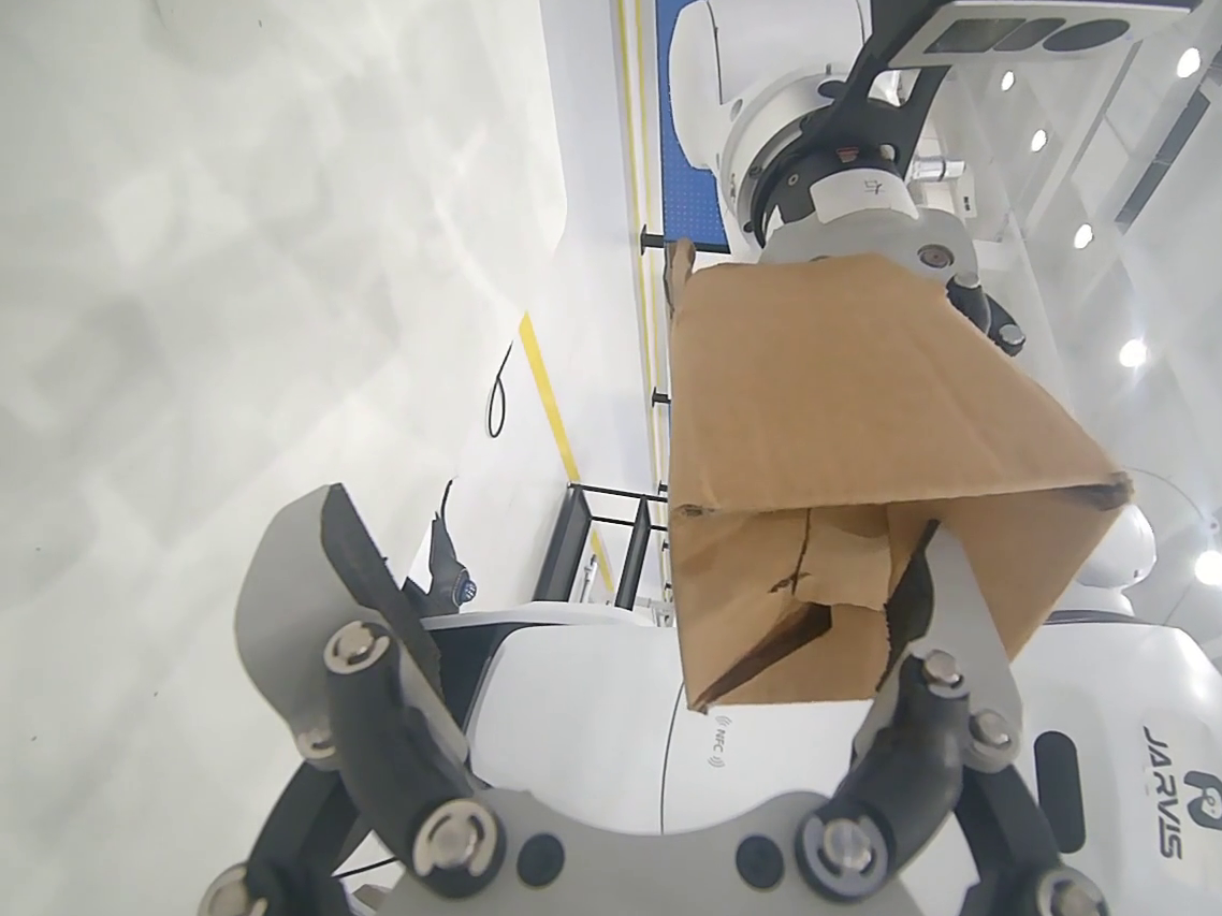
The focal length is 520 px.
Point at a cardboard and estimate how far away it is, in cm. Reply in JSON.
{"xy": [842, 412], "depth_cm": 10.6}
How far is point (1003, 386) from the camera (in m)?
0.11
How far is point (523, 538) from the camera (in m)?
2.19
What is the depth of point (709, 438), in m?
0.10
